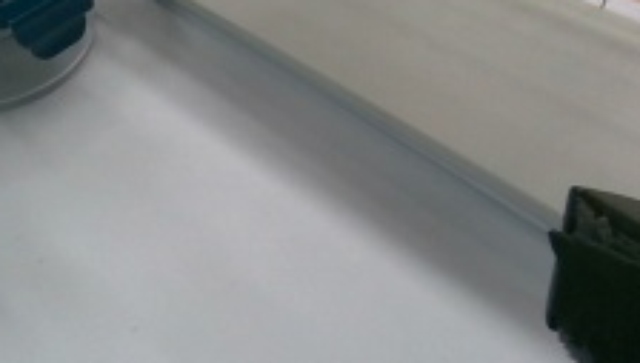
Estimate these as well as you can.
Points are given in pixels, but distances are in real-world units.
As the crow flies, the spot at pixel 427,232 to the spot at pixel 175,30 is 21 centimeters.
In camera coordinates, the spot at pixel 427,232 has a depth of 29 centimeters.
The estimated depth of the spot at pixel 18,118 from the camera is 33 centimeters.
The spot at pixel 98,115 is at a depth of 33 centimeters.
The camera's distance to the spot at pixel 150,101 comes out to 34 centimeters.
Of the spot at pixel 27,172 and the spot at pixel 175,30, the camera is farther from the spot at pixel 175,30.
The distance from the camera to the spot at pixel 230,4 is 39 centimeters.
